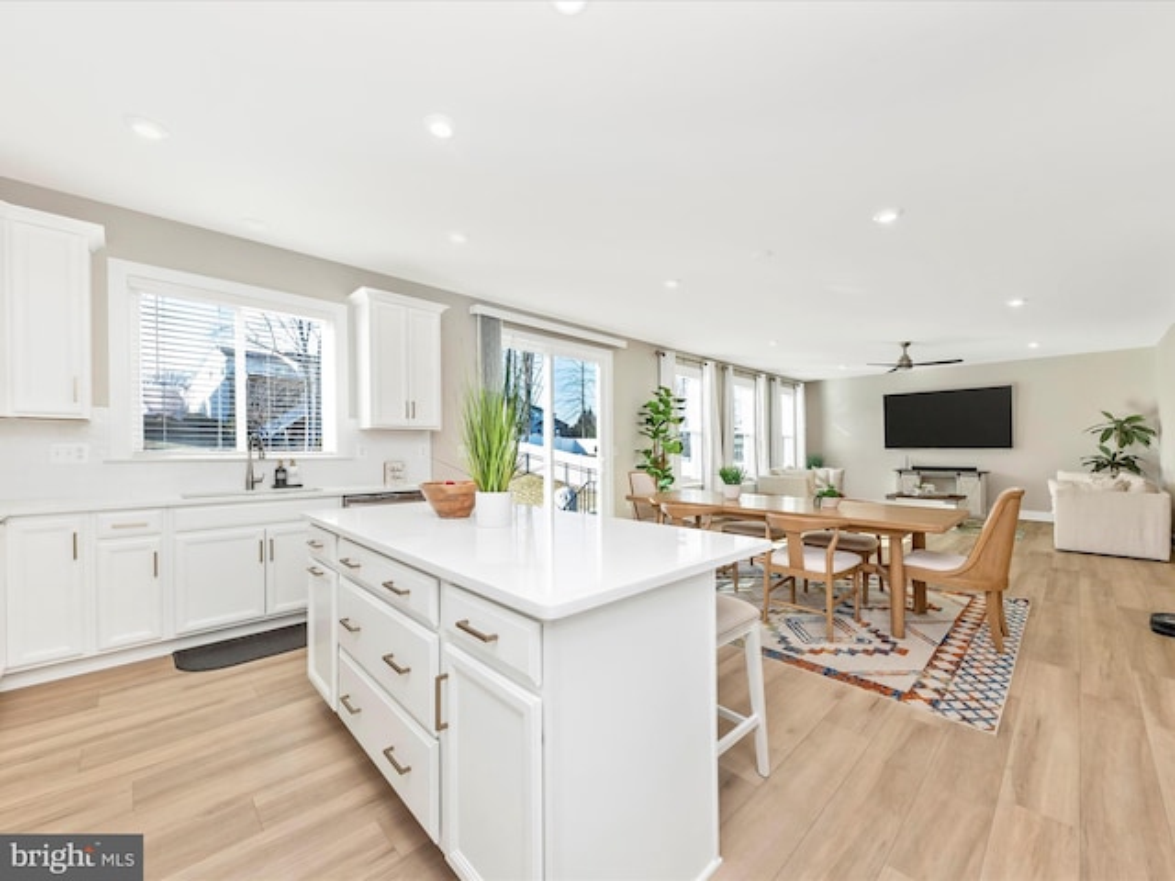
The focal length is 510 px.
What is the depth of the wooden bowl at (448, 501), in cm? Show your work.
Endpoints: (420, 491), (476, 491)
Actual size ≈ 22.7 cm
Size in pixels = 476 - 420 = 56 px
Depth = focal length · actual size / size in pixels = 510 · 22.7 / 56 = 206.7 cm
